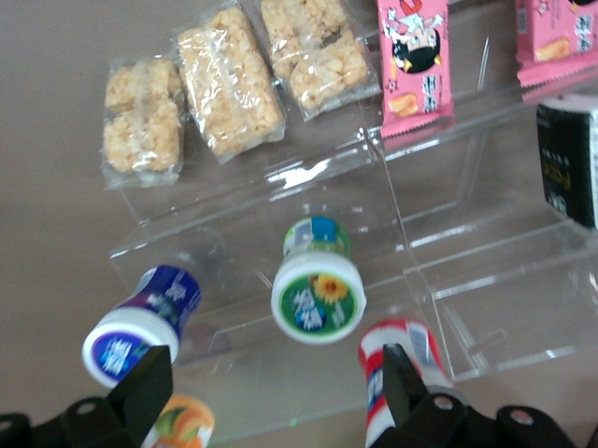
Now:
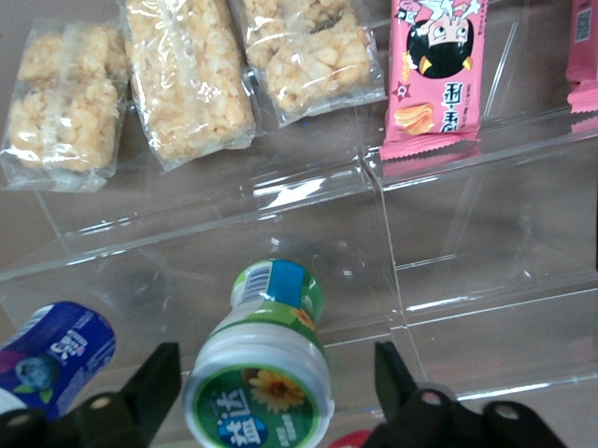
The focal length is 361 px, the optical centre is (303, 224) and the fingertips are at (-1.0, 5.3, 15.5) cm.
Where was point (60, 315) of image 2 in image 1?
[165, 271]
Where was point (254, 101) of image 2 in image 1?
[280, 102]
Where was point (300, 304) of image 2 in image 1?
[335, 242]
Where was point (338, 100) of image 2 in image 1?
[346, 96]
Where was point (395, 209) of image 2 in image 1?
[396, 174]
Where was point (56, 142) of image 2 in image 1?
[141, 150]
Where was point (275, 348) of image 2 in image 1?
[326, 262]
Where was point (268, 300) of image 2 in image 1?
[314, 239]
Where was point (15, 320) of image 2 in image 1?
[128, 284]
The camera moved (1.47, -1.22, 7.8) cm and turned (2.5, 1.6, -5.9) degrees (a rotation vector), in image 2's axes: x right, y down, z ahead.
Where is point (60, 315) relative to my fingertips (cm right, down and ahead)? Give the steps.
Same point in image 1: (165, 271)
Lens distortion: small
Corrected for the turn = (165, 271) rotated by (-2.5, -1.6, 5.9) degrees = (147, 272)
Disparity in x = 147 − 60 = 87 px
Pixels from centre = 147 − 303 = -156 px
Depth = (focal length × move right − pixels from centre × move ahead) / disparity = (361 × 1.47 − (-156) × 7.8) / 87 = (530.67 − (-1216.8)) / 87 = 1747.47 / 87 = 20.1 cm
Right of the camera ≈ -13.7 cm
Down from the camera ≈ 5.1 cm
Offset = (right, down, depth) − fingertips = (-13.7, 5.1, 20.1) − (-1.0, 5.3, 15.5) = (-12.7, -0.2, 4.6) cm
Between the fingers? no
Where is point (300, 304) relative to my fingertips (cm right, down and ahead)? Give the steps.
Same point in image 1: (335, 242)
Lens distortion: small
Corrected for the turn = (335, 242) rotated by (-2.5, -1.6, 5.9) degrees = (322, 260)
Disparity in y = 260 − 304 = -44 px
Pixels from centre = 260 − 224 = 36 px
Depth = (focal length × move down − pixels from centre × move ahead) / disparity = (361 × (-1.22) − 36 × 7.8) / (-44) = (-440.42 − 280.8) / (-44) = -721.22 / (-44) = 16.4 cm
Right of the camera = (x − centre x) × depth / focal length = (300 − 303) × 16.4 / 361 = -0.1 cm
Down from the camera = (y − centre y) × depth / focal length = (304 − 224) × 16.4 / 361 = 3.6 cm
Offset = (right, down, depth) − fingertips = (-0.1, 3.6, 16.4) − (-1.0, 5.3, 15.5) = (0.9, -1.7, 0.9) cm
Between the fingers? maybe
